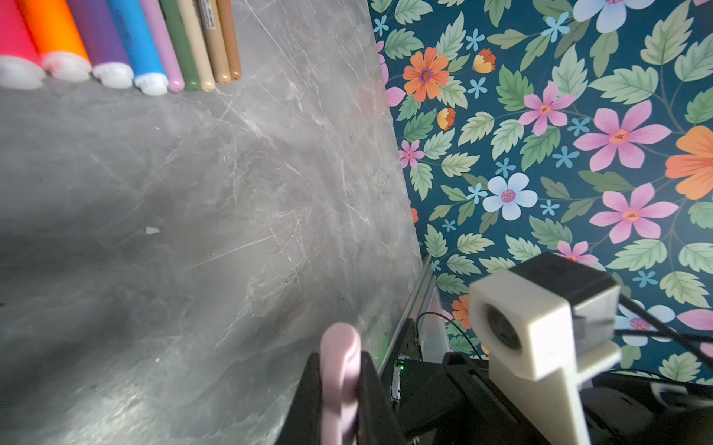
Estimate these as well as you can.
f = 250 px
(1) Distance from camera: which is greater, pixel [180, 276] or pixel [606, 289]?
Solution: pixel [180, 276]
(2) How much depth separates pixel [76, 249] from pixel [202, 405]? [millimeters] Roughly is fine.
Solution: 34 millimeters
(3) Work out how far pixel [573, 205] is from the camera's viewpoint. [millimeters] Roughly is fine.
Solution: 452 millimeters
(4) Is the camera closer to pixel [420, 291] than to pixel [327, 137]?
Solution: no
